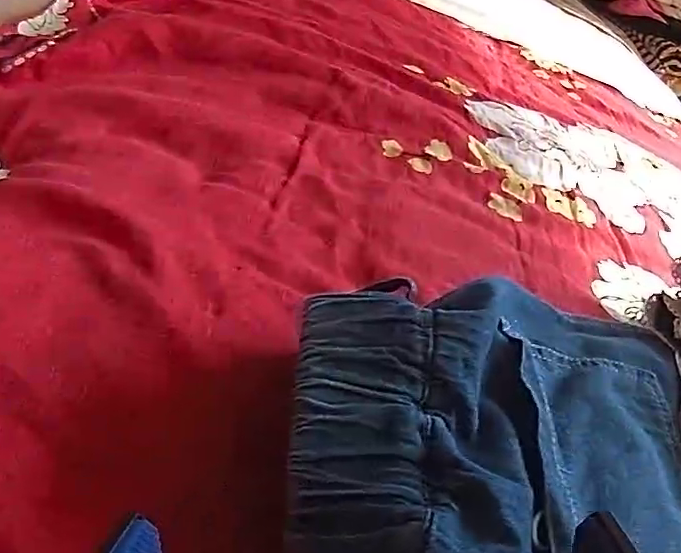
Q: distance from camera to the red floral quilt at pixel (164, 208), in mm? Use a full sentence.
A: The distance from the camera to the red floral quilt at pixel (164, 208) is 266 mm.
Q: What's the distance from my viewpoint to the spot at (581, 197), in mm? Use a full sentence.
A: Relative to the camera, the spot at (581, 197) sits at a depth of 412 mm.
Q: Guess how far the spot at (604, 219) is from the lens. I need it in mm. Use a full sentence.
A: From the viewpoint of this photo, the spot at (604, 219) is 406 mm away.
